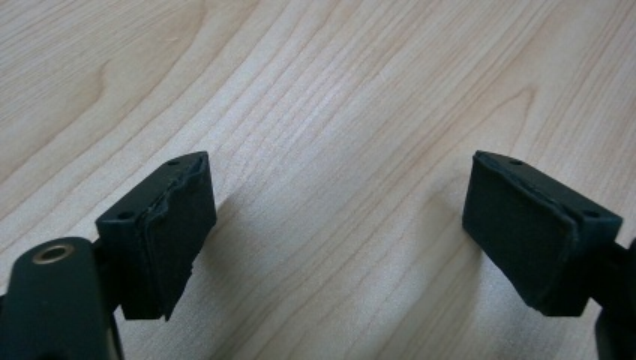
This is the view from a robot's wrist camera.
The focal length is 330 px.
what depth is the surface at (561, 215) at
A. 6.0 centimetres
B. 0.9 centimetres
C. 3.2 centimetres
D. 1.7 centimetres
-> A
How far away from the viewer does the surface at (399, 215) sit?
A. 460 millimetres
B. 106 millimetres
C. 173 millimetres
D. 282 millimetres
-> B
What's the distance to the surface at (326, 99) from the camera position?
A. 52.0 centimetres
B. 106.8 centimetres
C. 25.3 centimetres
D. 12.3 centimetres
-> D
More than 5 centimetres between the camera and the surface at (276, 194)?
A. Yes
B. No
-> A
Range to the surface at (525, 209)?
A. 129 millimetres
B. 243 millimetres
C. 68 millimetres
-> C
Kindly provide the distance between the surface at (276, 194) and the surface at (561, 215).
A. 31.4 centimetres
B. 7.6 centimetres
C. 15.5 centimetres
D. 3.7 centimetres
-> B
